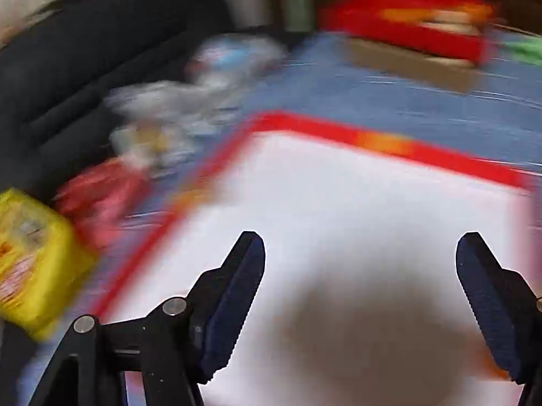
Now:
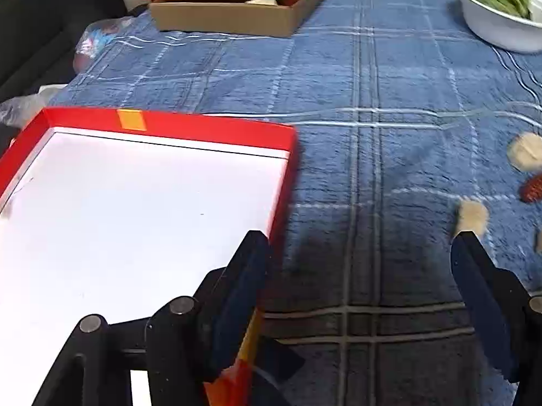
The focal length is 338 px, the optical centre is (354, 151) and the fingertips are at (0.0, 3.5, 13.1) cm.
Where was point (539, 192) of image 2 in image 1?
out of view
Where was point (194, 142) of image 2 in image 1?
[446, 171]
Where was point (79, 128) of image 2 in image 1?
[314, 138]
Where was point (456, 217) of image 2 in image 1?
out of view
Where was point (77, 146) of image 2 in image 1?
[311, 153]
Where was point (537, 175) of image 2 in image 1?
out of view
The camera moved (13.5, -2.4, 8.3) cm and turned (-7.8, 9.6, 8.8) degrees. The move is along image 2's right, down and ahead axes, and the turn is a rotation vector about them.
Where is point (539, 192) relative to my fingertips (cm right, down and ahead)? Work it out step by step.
In image 1: out of view, so can't triangulate
Depth ~ 19.5 cm
Right of the camera ~ 12.0 cm
Down from the camera ~ 2.7 cm
Offset = (right, down, depth) - fingertips = (12.0, 2.7, 19.5) - (0.0, 3.5, 13.1) = (12.0, -0.8, 6.4) cm
Between the fingers? no
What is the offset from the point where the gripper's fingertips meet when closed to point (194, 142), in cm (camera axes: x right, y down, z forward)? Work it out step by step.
In image 1: (446, 171)
Lens distortion: too large to triangulate
Depth ~ 22.2 cm
Right of the camera ~ -11.5 cm
Down from the camera ~ -0.6 cm
Offset = (right, down, depth) - fingertips = (-11.5, -0.6, 22.2) - (0.0, 3.5, 13.1) = (-11.5, -4.1, 9.1) cm
Between the fingers? no
